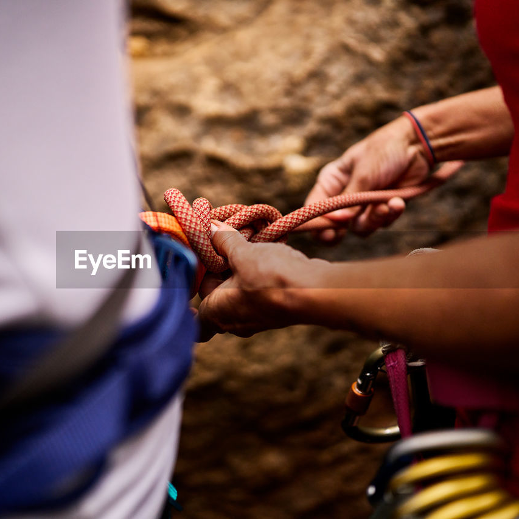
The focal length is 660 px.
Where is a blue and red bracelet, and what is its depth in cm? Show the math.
Location: (422, 138)
Edges: (408, 110), (434, 164)
Apparent size = sqrt((434 - 408)^2 + (164 - 110)^2) = 60 px
True size: about 6.8 cm
Depth = focal length * true size / apparent size = 660 * 6.8 / 60 = 74.8 cm
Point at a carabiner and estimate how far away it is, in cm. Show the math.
Location: (364, 402)
Edges: (366, 442), (373, 351)
Apparent size = sqrt((373 - 366)^2 + (442 - 351)^2) = 91 px
True size: about 8.1 cm
Depth = focal length * true size / apparent size = 660 * 8.1 / 91 = 58.7 cm
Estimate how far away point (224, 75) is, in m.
1.006
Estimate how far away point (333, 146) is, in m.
0.993
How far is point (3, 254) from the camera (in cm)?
33.4
